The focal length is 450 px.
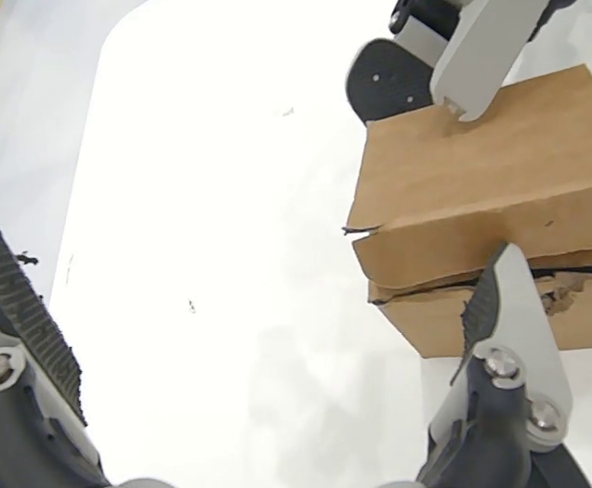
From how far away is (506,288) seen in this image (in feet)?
0.35

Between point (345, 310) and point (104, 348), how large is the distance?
0.586 feet

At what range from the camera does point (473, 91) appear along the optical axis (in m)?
0.15

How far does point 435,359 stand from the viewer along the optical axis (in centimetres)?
21.5

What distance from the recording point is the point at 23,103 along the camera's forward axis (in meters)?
2.36

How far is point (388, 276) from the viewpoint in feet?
0.47

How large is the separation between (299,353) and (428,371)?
6.8 cm

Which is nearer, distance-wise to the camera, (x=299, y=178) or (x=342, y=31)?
(x=299, y=178)

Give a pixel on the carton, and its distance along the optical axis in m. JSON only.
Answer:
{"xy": [510, 169], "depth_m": 0.128}

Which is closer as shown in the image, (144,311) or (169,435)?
(169,435)

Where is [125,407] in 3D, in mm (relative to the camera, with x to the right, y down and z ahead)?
(-108, 105, 279)

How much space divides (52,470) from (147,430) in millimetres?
224

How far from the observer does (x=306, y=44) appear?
0.36m

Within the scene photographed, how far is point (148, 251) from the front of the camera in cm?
33.3

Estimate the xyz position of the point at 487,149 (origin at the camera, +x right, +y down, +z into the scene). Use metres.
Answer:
(0.060, -0.029, 0.140)

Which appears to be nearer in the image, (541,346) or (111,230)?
(541,346)

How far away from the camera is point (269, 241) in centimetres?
28.9

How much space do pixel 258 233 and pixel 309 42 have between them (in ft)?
0.57
